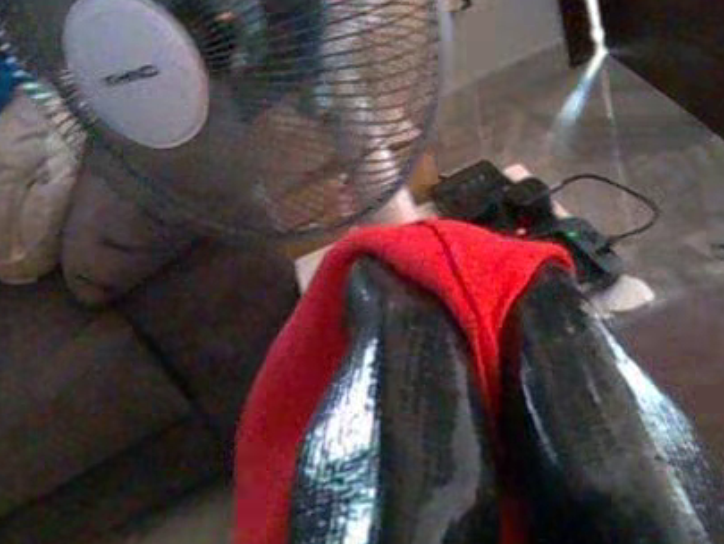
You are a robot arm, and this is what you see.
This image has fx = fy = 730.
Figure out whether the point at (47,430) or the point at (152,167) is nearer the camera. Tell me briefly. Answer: Closer: the point at (152,167)
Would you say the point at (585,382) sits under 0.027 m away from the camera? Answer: No
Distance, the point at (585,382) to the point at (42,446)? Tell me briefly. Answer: approx 0.974 m
